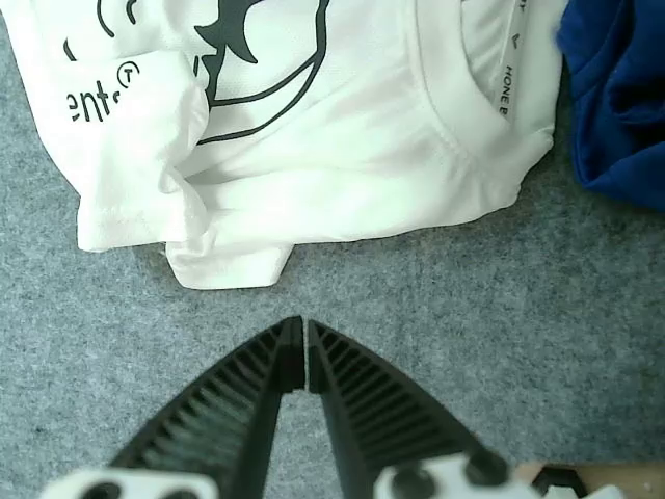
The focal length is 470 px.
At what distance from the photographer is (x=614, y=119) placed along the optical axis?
17.6 centimetres

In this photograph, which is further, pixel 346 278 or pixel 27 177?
pixel 27 177

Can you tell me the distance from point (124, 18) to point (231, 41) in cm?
4.9

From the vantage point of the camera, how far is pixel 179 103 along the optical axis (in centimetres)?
18.9

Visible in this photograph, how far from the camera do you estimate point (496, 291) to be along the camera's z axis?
0.681ft

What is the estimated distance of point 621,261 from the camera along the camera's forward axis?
0.195 m

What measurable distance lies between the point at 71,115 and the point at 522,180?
21.1 cm

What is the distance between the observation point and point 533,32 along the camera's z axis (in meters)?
0.184

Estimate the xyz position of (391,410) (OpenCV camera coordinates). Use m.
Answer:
(0.012, 0.032, 0.095)

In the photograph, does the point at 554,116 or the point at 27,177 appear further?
the point at 27,177

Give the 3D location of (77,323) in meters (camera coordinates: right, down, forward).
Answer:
(-0.141, 0.041, 0.263)

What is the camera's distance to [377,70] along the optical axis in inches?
7.59

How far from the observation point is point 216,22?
0.704 ft

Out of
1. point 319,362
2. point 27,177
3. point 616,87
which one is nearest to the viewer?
point 319,362

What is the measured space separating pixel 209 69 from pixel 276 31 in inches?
1.45

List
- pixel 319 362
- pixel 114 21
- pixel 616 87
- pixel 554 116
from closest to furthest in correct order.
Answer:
pixel 319 362 → pixel 616 87 → pixel 554 116 → pixel 114 21

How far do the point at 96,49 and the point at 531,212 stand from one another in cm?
20.8

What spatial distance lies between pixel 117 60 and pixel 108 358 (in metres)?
0.156

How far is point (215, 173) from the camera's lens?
0.716 feet

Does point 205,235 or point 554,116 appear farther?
point 205,235

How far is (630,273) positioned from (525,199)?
5.2cm

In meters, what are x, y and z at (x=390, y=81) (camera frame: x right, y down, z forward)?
(0.024, -0.069, 0.191)

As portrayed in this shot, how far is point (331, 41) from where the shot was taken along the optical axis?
19.8 centimetres
